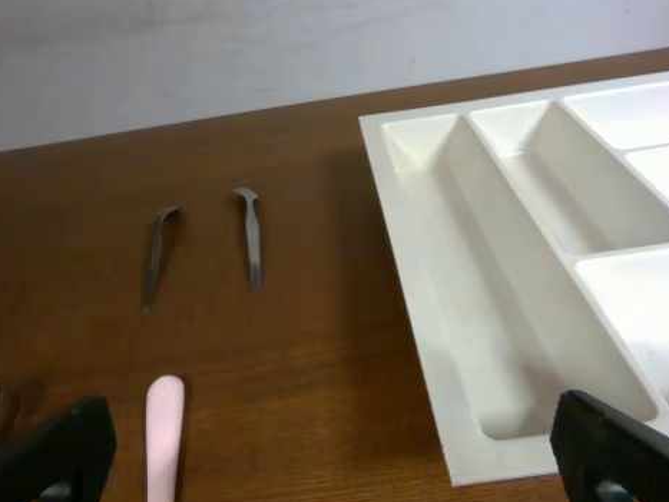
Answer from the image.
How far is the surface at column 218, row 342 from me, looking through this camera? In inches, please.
about 12.1 inches

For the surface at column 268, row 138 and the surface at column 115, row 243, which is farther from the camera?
the surface at column 268, row 138

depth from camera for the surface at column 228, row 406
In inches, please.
about 10.6 inches

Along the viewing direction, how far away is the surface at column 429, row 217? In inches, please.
about 15.1 inches

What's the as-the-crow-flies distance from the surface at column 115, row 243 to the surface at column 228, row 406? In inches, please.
about 8.4 inches

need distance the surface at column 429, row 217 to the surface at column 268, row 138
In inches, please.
about 9.1 inches

